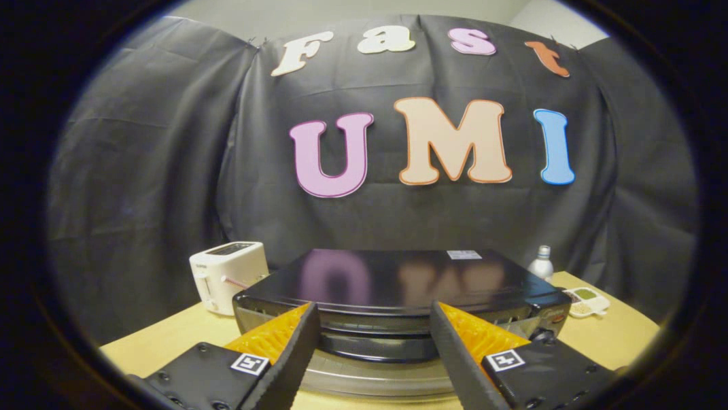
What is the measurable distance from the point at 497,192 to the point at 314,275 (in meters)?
0.571

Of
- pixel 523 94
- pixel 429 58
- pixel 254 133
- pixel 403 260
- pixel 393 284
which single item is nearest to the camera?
pixel 393 284

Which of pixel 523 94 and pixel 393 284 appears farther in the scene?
pixel 523 94

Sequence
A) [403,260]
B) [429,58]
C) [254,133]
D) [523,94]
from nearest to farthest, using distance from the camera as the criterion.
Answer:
[403,260]
[523,94]
[429,58]
[254,133]

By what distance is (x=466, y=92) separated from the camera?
557 mm

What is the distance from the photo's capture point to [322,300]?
18.1cm

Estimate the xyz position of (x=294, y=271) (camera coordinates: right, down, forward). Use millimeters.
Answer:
(-87, 93, 255)

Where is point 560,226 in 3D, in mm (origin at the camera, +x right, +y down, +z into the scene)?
(661, 69, 531)

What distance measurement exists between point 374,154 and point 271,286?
0.525 metres

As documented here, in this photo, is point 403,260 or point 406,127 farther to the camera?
point 406,127

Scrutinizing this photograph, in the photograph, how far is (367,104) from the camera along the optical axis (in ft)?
2.063

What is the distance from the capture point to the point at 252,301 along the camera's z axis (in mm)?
170

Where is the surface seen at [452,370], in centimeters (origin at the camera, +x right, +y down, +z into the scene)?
(4.1, 9.0, 7.1)

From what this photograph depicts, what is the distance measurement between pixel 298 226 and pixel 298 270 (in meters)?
0.486

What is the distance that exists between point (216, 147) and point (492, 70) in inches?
42.09

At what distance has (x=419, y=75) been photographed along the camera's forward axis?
1.939ft

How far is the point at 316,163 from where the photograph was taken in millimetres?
686

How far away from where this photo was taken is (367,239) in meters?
0.664

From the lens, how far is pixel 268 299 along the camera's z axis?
17.2 cm

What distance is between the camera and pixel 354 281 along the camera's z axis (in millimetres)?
224

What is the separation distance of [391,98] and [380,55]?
251mm

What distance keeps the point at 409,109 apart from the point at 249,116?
0.614m

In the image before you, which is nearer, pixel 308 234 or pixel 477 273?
pixel 477 273
